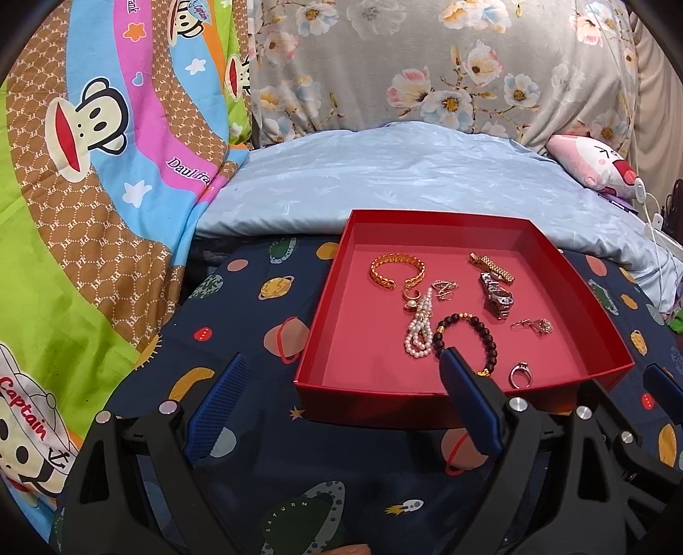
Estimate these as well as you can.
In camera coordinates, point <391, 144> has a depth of 79.1 cm.
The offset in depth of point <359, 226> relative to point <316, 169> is -19.3 cm.
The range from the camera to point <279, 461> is 13.2 cm.
